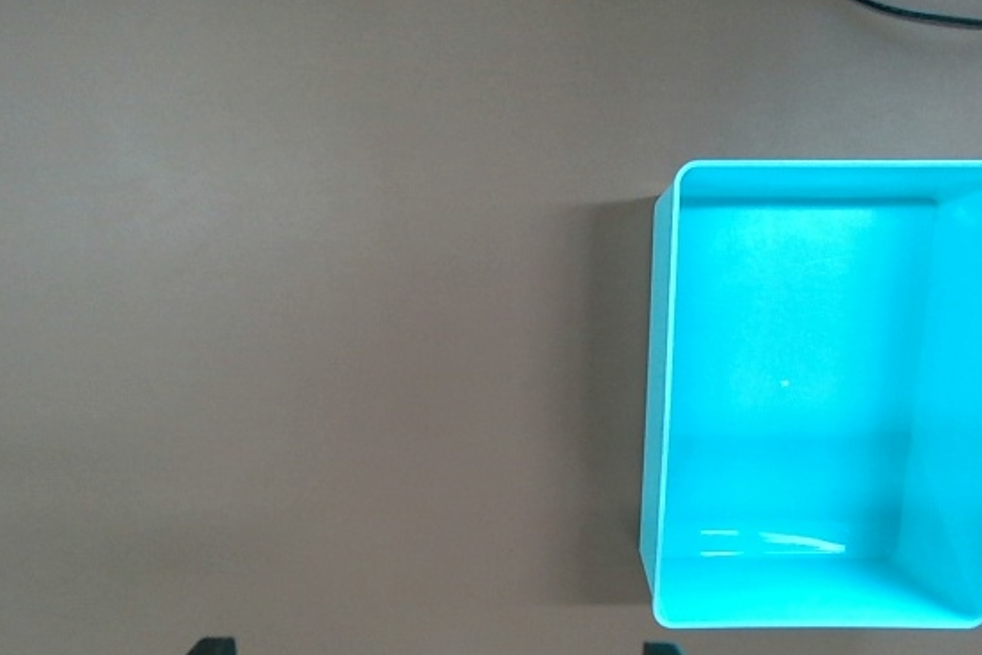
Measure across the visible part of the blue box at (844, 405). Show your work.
Physical size ≈ 31.9 cm
Edges: (835, 625), (855, 162)
Apparent size = √((855 - 835)² + (625 - 162)²) = 463 px
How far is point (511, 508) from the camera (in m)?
0.582
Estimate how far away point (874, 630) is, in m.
0.599
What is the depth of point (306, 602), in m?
0.600
